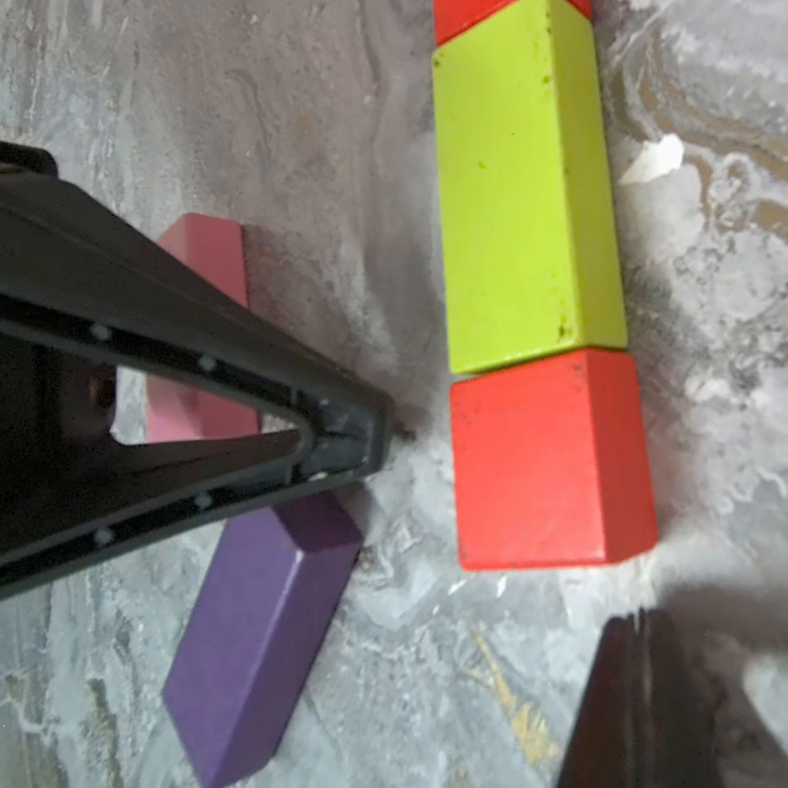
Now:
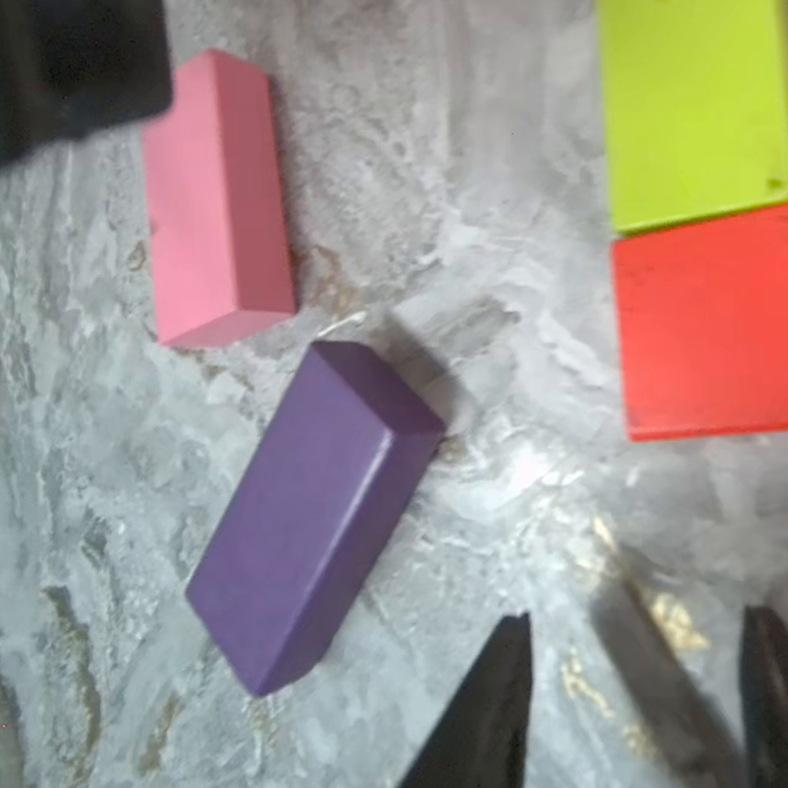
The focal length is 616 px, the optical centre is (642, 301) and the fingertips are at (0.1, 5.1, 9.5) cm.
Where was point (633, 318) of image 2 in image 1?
[465, 455]
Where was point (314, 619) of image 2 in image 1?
[252, 720]
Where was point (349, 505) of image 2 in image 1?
[272, 616]
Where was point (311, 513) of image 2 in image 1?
[245, 622]
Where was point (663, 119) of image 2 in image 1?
[484, 273]
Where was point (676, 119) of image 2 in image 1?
[492, 270]
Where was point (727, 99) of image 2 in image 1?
[529, 254]
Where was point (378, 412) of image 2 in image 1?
[291, 531]
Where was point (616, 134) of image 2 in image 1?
[452, 286]
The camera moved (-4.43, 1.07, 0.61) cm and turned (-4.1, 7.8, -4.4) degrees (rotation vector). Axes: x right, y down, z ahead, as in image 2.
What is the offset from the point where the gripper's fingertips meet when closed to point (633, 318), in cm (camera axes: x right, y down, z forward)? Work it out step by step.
Match in image 1: (465, 455)
Lens distortion: small
Corrected for the turn = (465, 455) rotated by (4.1, -7.8, 4.4) degrees = (363, 398)
Parallax in x = 363 - 633 = -270 px
Pixels from centre = 363 - 642 = -279 px
Depth = (focal length × move right - pixels from centre × move ahead) / parallax = (616 × (-4.43) - (-279) × 0.61) / (-270) = (-2728.88 - (-170.19)) / (-270) = -2558.69 / (-270) = 9.5 cm
Right of the camera = (x - centre x) × depth / focal length = (633 - 642) × 9.5 / 616 = -0.1 cm
Down from the camera = (y - centre y) × depth / focal length = (318 - 301) × 9.5 / 616 = 0.3 cm
From the fingertips = (right, down, depth) - fingertips = (-0.1, 0.3, 9.5) - (0.1, 5.1, 9.5) = (-0.2, -4.8, 0.0) cm
Would the fingertips close on that exact spot? no
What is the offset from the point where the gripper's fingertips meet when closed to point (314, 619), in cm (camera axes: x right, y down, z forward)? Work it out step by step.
Match in image 1: (252, 720)
Lens distortion: small
Corrected for the turn = (252, 720) rotated by (4.1, -7.8, 4.4) degrees = (112, 662)
Parallax in x = 112 - 314 = -202 px
Pixels from centre = 112 - 642 = -530 px
Depth = (focal length × move right - pixels from centre × move ahead) / parallax = (616 × (-4.43) - (-530) × 0.61) / (-202) = (-2728.88 - (-323.3)) / (-202) = -2405.58 / (-202) = 11.9 cm
Right of the camera ≈ -6.3 cm
Down from the camera ≈ 5.7 cm
From the fingertips = (right, down, depth) - fingertips = (-6.3, 5.7, 11.9) - (0.1, 5.1, 9.5) = (-6.4, 0.6, 2.4) cm
Would the fingertips close on that exact spot? no
